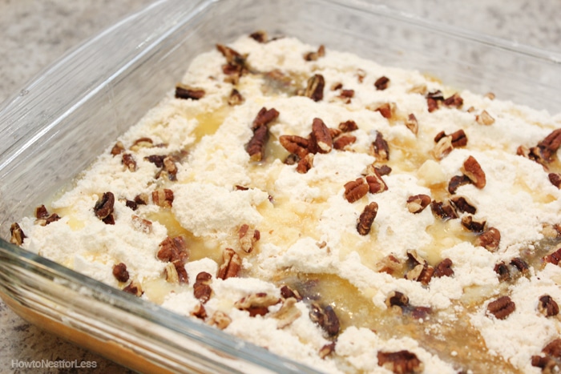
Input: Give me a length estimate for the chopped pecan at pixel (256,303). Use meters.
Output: 0.015 meters
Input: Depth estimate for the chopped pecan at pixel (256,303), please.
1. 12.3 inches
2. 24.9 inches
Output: 1
